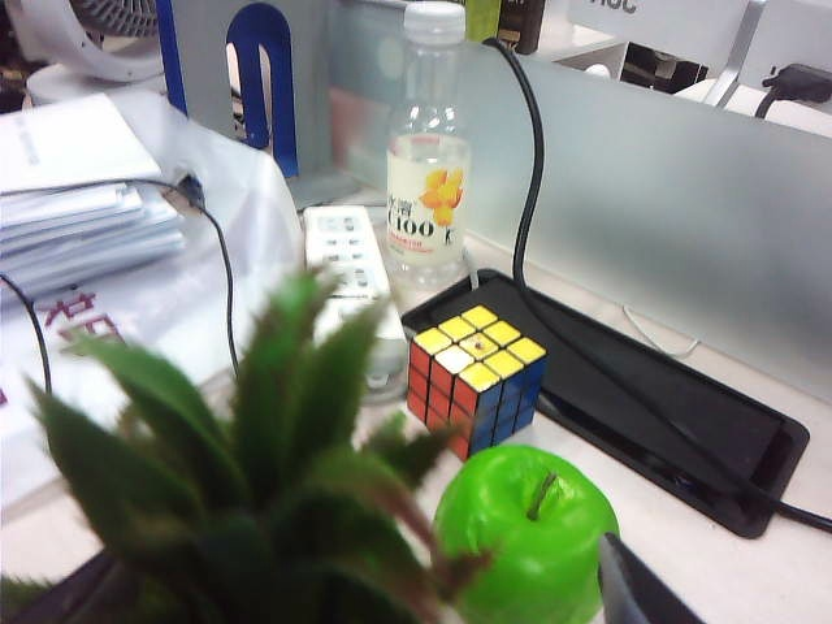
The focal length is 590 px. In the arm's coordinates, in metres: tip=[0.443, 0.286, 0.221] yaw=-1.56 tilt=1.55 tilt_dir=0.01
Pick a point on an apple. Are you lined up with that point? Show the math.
Apple: pixel (518, 503)
Going straight down, the gripper lands: below the picture
Offset right in the picture ≈ 0.053 m
Offset up in the picture ≈ 0.103 m
Picture right, in the arm's axes = (cos(yaw), sin(yaw)) = (cos(-1.56), sin(-1.56)) = (0.011, -1.000)
Picture up, in the arm's axes = (-sin(yaw), cos(yaw)) = (1.000, 0.011)
Move = offset right × picture right + offset up × picture up = 0.053 × (0.011, -1.000) + 0.103 × (1.000, 0.011) = (0.104, -0.052) m
Goal = tip + move = (0.443, 0.286) + (0.104, -0.052) = (0.547, 0.234) m
Distance to move = √(0.104² + (-0.052)²) = 0.116 m
Lined up (within 0.02 m)? 0.116 ≥ 0.02, so no
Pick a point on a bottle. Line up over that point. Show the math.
Bottle: pixel (429, 150)
Going straight down, the gripper lands: below the picture
Offset right in the picture ≈ 0.010 m
Offset up in the picture ≈ 0.354 m
Picture right, in the arm's axes = (cos(yaw), sin(yaw)) = (cos(-1.56), sin(-1.56)) = (0.011, -1.000)
Picture up, in the arm's axes = (-sin(yaw), cos(yaw)) = (1.000, 0.011)
Move = offset right × picture right + offset up × picture up = 0.010 × (0.011, -1.000) + 0.354 × (1.000, 0.011) = (0.354, -0.006) m
Goal = tip + move = (0.443, 0.286) + (0.354, -0.006) = (0.797, 0.280) m
Distance to move = √(0.354² + (-0.006)²) = 0.354 m
Lined up before moving (within 0.02 m)? 0.354 ≥ 0.02, so no
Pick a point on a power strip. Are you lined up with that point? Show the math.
Power strip: pixel (342, 246)
Going straight down, the gripper lands: below the picture
Offset right in the picture ≈ -0.051 m
Offset up in the picture ≈ 0.347 m
Picture right, in the arm's axes = (cos(yaw), sin(yaw)) = (cos(-1.56), sin(-1.56)) = (0.011, -1.000)
Picture up, in the arm's axes = (-sin(yaw), cos(yaw)) = (1.000, 0.011)
Move = offset right × picture right + offset up × picture up = -0.051 × (0.011, -1.000) + 0.347 × (1.000, 0.011) = (0.346, 0.055) m
Goal = tip + move = (0.443, 0.286) + (0.346, 0.055) = (0.789, 0.341) m
Distance to move = √(0.346² + 0.055²) = 0.350 m
Lined up (within 0.02 m)? 0.350 ≥ 0.02, so no
